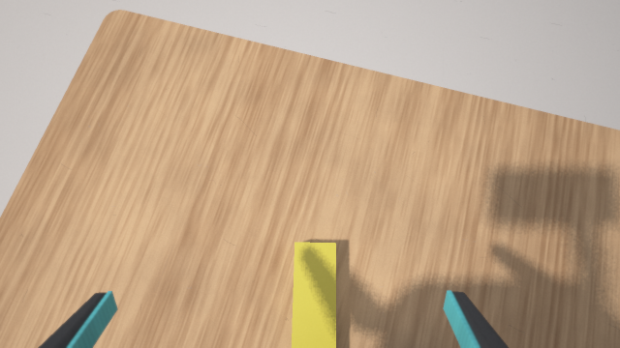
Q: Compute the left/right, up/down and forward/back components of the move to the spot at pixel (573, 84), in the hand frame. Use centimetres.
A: right: 20.5, then up: 3.3, then forward: 18.3
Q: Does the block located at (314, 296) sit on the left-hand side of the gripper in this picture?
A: Nope.
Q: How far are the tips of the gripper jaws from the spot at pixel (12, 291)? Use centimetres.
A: 22.5
